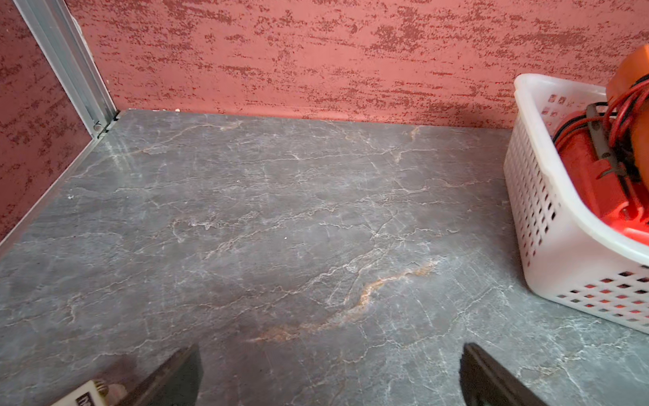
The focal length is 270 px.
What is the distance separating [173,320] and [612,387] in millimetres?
331

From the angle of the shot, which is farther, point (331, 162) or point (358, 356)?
point (331, 162)

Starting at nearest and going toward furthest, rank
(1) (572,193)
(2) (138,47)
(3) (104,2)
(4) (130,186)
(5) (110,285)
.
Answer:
1. (1) (572,193)
2. (5) (110,285)
3. (4) (130,186)
4. (3) (104,2)
5. (2) (138,47)

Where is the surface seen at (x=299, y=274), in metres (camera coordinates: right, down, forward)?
(-0.022, 0.059, 0.235)

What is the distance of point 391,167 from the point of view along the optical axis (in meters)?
0.349

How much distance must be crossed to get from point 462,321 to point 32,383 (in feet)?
0.996

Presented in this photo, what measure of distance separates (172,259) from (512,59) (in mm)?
514

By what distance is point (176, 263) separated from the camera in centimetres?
23.4

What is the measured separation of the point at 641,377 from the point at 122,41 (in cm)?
62.8

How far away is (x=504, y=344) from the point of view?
209 mm

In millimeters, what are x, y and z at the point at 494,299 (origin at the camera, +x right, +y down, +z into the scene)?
(151, 80, 234)

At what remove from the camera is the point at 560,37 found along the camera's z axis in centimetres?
38.4

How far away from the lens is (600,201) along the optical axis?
19.7 cm

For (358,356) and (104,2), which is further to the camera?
(104,2)

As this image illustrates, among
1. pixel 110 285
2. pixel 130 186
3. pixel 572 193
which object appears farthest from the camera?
pixel 130 186

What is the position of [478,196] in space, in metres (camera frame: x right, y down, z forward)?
(0.188, -0.007, 0.325)

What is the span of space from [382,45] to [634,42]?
0.381 meters

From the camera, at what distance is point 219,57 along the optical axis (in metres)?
0.380

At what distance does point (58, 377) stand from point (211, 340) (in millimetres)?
92

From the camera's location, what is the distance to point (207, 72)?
1.293 ft

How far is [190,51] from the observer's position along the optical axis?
375mm

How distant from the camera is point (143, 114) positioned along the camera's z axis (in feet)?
1.256

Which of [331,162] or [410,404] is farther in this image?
[331,162]
